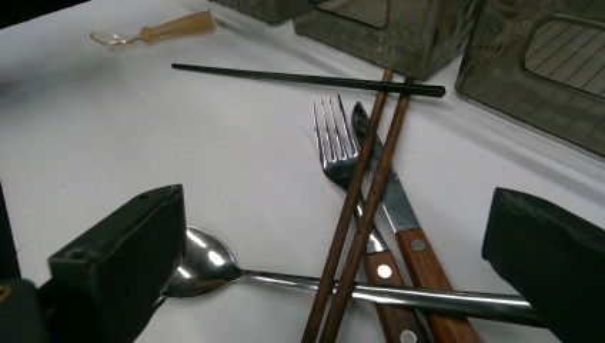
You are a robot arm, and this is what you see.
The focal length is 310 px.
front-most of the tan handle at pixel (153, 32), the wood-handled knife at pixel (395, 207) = The wood-handled knife
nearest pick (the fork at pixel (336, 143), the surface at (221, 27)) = The fork at pixel (336, 143)
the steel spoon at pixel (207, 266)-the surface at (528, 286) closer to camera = The surface at (528, 286)
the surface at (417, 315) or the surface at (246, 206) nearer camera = The surface at (417, 315)
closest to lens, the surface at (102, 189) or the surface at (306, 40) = The surface at (102, 189)
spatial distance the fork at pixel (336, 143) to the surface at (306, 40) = 5.7 inches
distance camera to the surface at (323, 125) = 8.3 inches
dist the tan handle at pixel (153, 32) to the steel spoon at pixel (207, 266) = 11.5 inches
